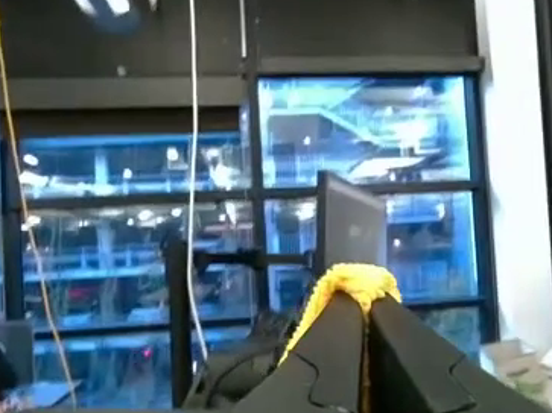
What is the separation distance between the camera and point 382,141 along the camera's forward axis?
3522mm

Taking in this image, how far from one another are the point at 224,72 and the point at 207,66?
0.117 meters

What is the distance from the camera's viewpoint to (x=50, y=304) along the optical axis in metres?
3.265

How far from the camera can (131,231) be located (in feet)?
10.984

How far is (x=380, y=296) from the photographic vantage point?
0.322ft

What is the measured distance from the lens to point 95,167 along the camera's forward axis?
3.332 metres

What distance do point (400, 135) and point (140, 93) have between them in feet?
5.925

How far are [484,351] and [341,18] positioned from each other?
8.082 ft

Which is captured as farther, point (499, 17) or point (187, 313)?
point (499, 17)

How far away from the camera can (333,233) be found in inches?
35.69

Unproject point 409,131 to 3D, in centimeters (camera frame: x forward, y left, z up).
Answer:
(353.0, -97.1, 54.1)

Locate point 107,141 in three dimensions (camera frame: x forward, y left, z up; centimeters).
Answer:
(334.2, 111.1, 42.3)

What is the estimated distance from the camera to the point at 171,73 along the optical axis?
10.893ft

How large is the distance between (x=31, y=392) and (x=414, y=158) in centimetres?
273.7

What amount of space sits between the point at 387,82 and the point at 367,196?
2.639 meters

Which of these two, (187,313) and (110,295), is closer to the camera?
(187,313)

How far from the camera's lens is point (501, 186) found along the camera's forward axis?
332.4 centimetres

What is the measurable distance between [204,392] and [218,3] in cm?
337.9

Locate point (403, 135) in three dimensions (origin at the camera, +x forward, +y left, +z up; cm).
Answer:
(352.8, -92.6, 50.7)

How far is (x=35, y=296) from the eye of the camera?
10.641 feet
